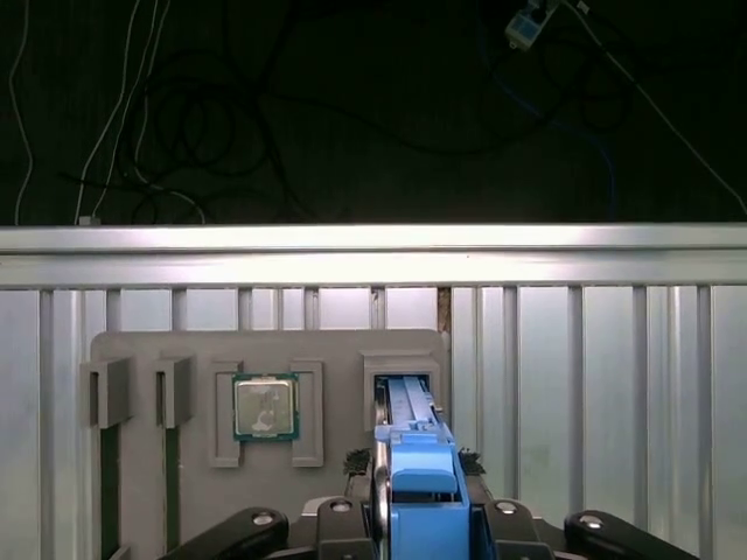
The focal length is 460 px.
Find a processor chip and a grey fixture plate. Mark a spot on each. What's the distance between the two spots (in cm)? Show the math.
Processor chip: at (265, 408), depth ≈ 25.7 cm
Grey fixture plate: at (340, 351), depth ≈ 26.9 cm
Difference in the image plane ≈ 5.1 cm
Depth difference = 26.9 - 25.7 = 1.2 cm
Total distance = sqrt(difference in the image plane^2 + depth difference^2) = sqrt(5.1^2 + 1.2^2) = 5.2 cm
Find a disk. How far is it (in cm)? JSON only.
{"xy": [409, 404], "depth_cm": 18.8}
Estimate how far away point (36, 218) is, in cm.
112.9
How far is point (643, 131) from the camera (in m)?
1.108
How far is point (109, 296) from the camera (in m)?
0.276
